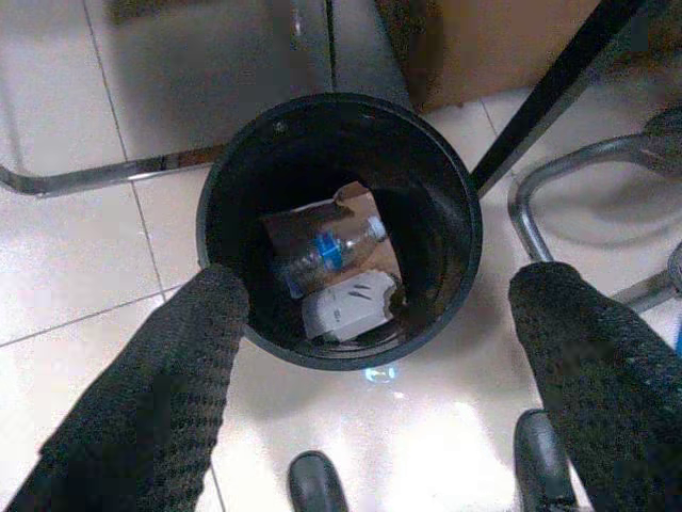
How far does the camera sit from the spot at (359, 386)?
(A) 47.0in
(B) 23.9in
B

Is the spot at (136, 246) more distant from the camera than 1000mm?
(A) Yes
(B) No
B

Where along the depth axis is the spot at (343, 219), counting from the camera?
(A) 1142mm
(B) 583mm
B

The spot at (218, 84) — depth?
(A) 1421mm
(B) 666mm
B

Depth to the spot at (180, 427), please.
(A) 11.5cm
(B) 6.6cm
B

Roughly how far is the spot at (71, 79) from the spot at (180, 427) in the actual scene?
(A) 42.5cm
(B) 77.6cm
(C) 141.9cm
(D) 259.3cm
B

